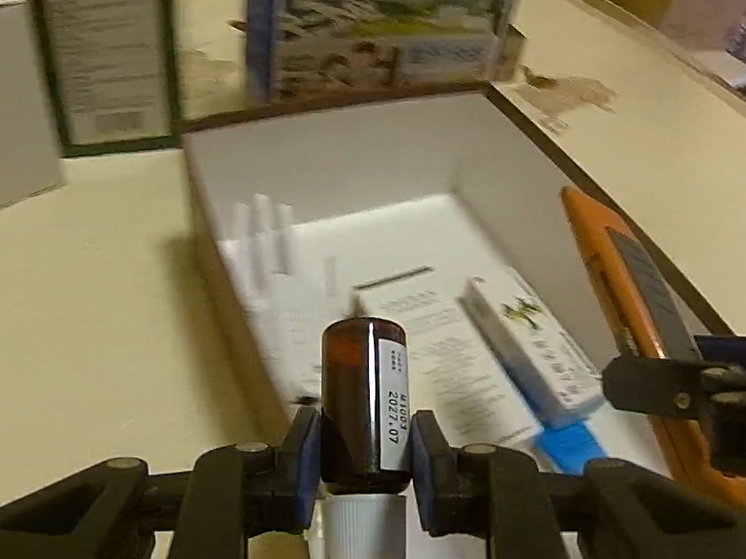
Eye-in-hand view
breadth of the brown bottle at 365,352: 2 cm
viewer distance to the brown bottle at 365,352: 15 cm
